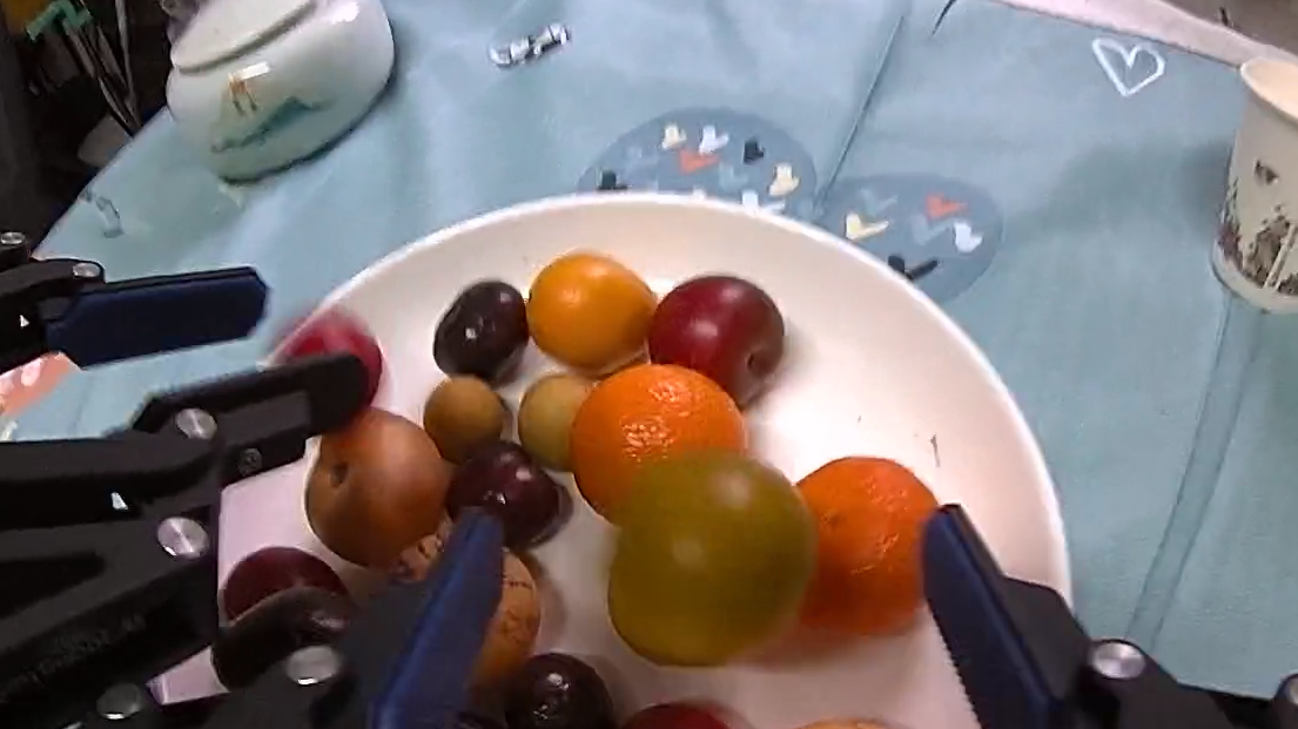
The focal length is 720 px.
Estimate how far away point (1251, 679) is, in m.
0.147
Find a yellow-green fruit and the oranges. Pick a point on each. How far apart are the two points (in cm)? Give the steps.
Yellow-green fruit: at (711, 555), depth ≈ 13.7 cm
Oranges: at (653, 429), depth ≈ 17.1 cm
Gap across the image ≈ 2.5 cm
Depth gap = 17.1 - 13.7 = 3.4 cm
Straight-line distance = √(gap across the image² + depth gap²) = √(2.5² + 3.4²) = 4.2 cm
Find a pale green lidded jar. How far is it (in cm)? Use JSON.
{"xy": [280, 63], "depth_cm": 28.5}
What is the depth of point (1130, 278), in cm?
23.7
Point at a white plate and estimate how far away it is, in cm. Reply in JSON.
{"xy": [961, 343], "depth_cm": 19.4}
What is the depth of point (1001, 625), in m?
0.083
